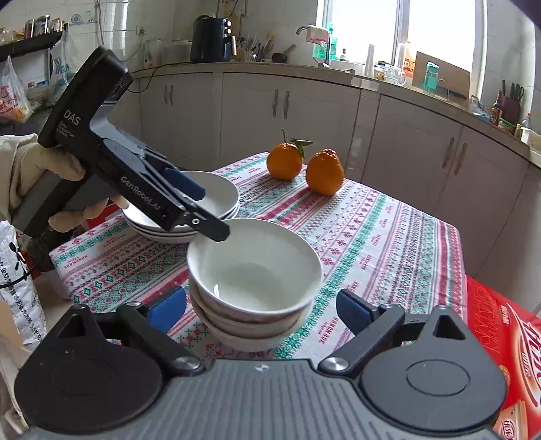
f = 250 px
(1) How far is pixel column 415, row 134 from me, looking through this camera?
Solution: 844mm or so.
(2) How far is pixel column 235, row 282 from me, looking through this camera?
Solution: 236mm or so.
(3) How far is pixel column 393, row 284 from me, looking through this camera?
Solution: 312mm or so.
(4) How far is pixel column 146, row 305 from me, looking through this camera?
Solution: 103mm or so.
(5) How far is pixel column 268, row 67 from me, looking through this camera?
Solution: 1011mm or so.
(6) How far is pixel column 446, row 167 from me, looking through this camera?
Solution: 822mm or so.
